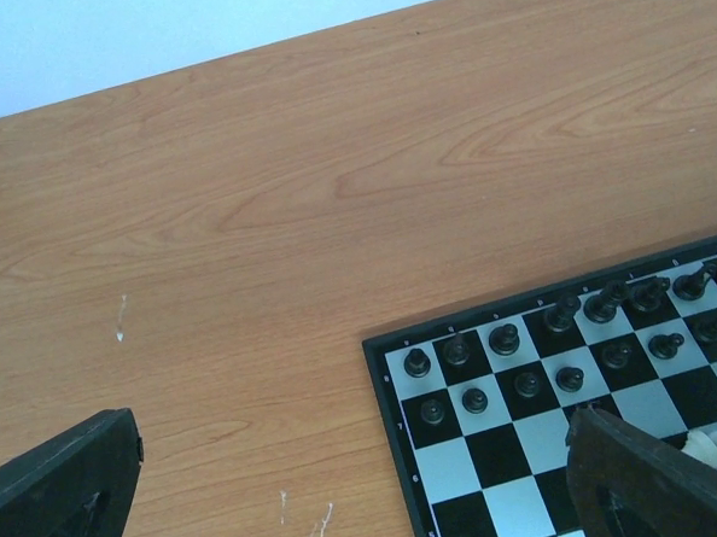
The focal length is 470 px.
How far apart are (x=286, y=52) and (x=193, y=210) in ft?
0.641

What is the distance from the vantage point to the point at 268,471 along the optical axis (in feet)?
1.035

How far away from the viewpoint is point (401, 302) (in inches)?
13.89

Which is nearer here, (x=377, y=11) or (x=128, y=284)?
(x=128, y=284)

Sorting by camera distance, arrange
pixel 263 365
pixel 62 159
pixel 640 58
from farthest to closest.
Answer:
pixel 62 159
pixel 640 58
pixel 263 365

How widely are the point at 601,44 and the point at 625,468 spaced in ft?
1.503

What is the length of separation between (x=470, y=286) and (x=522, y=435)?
4.30 inches

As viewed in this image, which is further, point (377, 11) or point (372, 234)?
point (377, 11)

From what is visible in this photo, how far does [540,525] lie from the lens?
26.9 cm

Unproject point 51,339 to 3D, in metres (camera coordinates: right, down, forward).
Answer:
(-0.252, 0.058, 0.379)

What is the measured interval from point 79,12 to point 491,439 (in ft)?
1.628

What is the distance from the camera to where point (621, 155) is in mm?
379

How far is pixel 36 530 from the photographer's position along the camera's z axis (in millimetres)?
66

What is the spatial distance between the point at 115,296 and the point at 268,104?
22.5 cm

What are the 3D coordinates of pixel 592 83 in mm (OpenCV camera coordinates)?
(203, -160, 410)

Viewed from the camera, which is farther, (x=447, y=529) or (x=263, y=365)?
(x=263, y=365)

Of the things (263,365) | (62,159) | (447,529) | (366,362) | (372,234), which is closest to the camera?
(447,529)

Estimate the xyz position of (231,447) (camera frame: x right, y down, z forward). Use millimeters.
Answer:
(-89, 124, 325)

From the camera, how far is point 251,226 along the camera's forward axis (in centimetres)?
39.8

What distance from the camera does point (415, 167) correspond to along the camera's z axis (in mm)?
400

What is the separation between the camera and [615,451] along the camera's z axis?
0.258ft

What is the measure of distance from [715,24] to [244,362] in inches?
19.44

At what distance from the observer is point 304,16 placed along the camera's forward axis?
1.539 ft
